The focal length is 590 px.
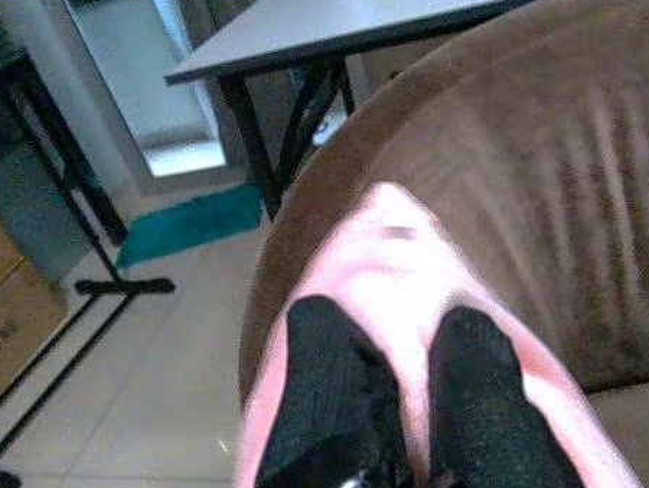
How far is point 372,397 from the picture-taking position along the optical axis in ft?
0.216

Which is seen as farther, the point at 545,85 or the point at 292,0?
the point at 292,0

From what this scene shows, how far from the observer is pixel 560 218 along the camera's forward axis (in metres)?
0.519

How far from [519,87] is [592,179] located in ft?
0.343

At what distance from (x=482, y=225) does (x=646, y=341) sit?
0.205 meters

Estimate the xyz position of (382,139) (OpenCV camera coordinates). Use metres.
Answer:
(0.052, -0.091, 0.520)

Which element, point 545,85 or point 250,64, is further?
point 250,64

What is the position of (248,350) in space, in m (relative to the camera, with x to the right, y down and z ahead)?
(-0.058, 0.083, 0.457)

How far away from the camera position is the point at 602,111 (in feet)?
1.677

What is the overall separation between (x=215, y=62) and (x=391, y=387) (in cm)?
76.8

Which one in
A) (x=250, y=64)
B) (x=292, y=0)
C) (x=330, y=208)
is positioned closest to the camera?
(x=330, y=208)

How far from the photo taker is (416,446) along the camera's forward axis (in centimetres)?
6.8

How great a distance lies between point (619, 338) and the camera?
1.785 feet

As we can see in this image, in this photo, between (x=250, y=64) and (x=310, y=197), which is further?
(x=250, y=64)

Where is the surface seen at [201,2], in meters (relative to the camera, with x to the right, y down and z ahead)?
(-0.315, -0.620, 1.552)

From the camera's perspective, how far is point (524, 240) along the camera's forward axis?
519 mm

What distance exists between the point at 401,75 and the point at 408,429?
0.551 m

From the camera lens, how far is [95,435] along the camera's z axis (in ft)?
4.160

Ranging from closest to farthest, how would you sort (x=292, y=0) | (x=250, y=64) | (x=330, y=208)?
(x=330, y=208)
(x=250, y=64)
(x=292, y=0)

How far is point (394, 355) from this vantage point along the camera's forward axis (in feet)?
0.246

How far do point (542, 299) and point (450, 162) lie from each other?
0.502ft

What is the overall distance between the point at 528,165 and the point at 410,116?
0.114 metres

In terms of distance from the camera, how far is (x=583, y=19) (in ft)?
1.753
